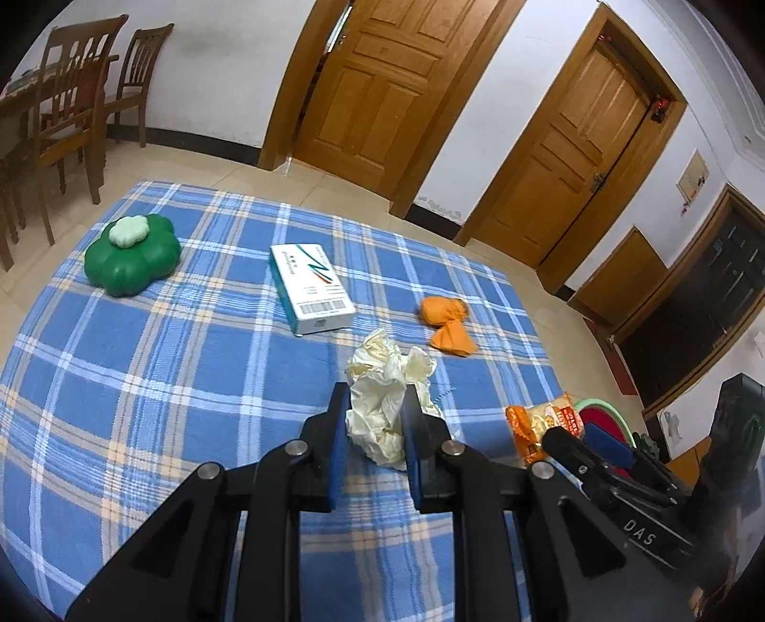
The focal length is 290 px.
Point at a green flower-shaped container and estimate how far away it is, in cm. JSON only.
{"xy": [131, 258], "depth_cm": 16.5}
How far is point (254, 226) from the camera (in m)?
0.285
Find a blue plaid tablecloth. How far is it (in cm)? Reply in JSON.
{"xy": [167, 382], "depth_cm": 15.0}
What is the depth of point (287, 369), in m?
0.196
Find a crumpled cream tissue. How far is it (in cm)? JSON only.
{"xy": [383, 382], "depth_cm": 10.9}
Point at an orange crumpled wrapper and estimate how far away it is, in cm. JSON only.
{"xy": [448, 322], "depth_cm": 27.6}
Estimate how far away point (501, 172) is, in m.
1.474
